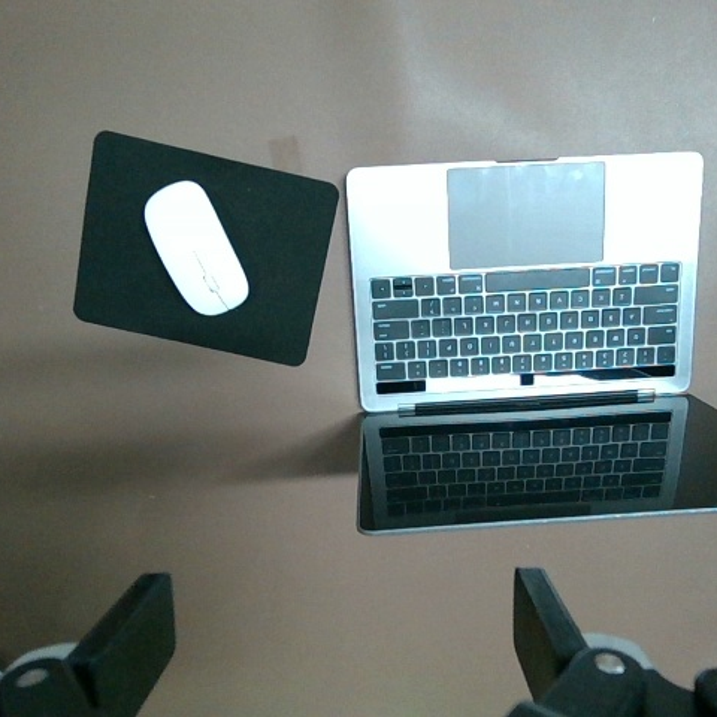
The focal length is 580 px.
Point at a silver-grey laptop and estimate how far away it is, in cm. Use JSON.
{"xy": [519, 284], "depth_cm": 50.4}
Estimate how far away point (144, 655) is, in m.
0.131
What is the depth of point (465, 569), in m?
0.565
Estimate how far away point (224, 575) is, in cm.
55.9
